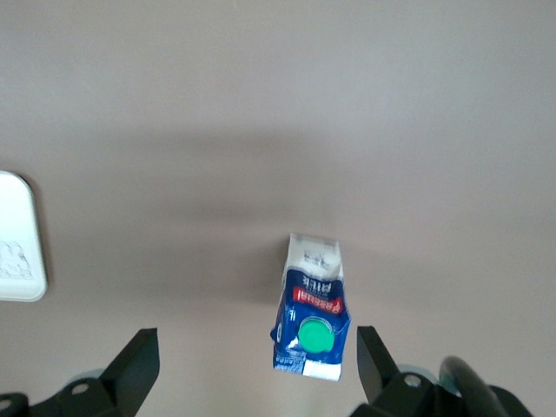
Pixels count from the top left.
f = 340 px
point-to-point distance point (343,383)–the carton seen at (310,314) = 314 mm.
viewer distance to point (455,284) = 527 mm.
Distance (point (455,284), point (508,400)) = 486 mm.
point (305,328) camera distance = 344 mm.
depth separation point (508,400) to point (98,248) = 454 mm.
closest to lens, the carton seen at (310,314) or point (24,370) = The carton seen at (310,314).
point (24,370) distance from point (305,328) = 602 mm.
